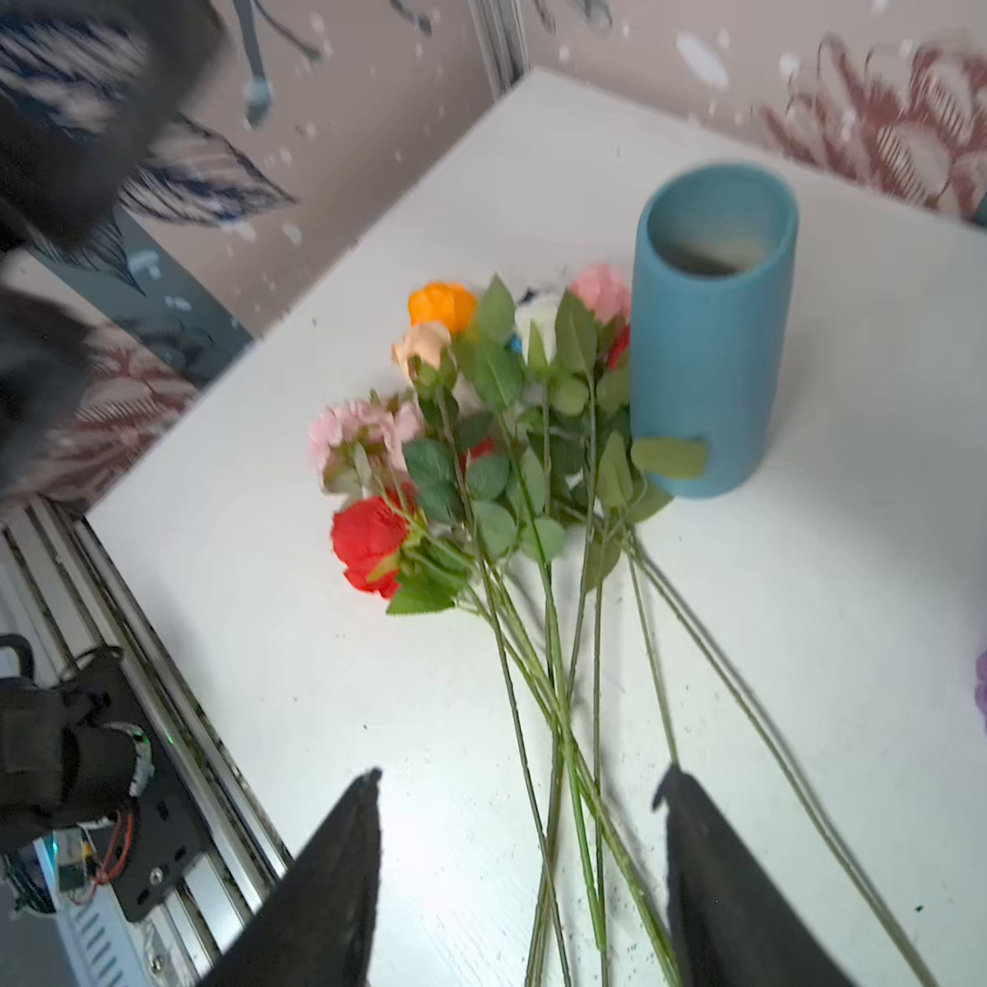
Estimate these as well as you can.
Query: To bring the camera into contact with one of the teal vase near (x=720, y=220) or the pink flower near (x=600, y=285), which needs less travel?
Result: the teal vase
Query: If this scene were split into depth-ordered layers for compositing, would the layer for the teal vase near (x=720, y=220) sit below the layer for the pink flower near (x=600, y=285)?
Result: no
